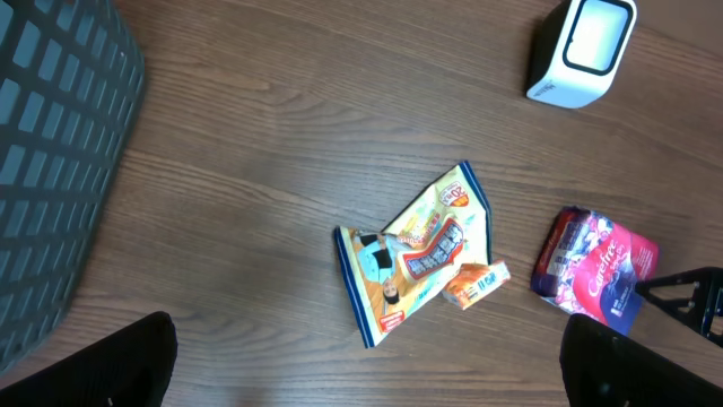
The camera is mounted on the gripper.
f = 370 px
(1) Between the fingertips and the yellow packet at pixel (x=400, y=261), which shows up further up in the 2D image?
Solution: the yellow packet at pixel (x=400, y=261)
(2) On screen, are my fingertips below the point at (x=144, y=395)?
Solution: nope
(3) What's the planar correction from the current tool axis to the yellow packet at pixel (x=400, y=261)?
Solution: right by 0.042 meters, down by 0.171 meters
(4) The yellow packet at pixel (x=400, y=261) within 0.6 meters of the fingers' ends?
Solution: yep
